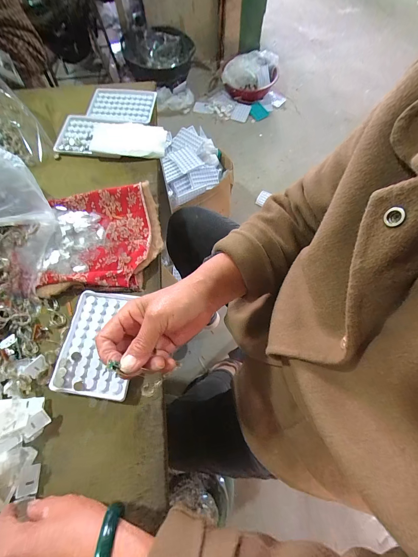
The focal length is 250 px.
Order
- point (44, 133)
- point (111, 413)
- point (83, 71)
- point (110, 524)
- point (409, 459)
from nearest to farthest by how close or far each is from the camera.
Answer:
point (409, 459) < point (110, 524) < point (111, 413) < point (44, 133) < point (83, 71)

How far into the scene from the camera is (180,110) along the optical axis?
1.55 meters

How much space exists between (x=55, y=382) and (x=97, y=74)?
221.9cm

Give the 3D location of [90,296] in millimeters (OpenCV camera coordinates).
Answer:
(-165, 25, 350)

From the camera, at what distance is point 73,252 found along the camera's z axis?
369mm

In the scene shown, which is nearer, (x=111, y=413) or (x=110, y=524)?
(x=110, y=524)

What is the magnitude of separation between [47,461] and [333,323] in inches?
13.73

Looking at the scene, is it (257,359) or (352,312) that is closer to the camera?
(352,312)

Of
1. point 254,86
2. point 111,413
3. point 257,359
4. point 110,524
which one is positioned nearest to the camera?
point 110,524

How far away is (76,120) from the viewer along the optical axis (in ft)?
1.57

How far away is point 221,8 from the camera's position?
3.781 ft

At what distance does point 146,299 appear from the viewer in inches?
10.32

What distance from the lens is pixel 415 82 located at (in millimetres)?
167

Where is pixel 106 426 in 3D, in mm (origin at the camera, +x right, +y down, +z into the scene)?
(-124, 179, 302)

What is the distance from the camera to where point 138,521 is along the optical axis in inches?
10.55

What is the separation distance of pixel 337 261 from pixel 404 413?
11.6 centimetres

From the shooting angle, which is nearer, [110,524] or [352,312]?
[352,312]

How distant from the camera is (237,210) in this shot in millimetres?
1313

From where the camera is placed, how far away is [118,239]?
38.4 cm

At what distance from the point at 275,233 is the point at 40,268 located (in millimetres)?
327

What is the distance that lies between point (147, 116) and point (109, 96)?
10.4 cm

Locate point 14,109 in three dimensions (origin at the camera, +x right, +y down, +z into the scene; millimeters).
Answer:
(-373, -325, 481)

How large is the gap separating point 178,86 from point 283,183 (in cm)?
84.1
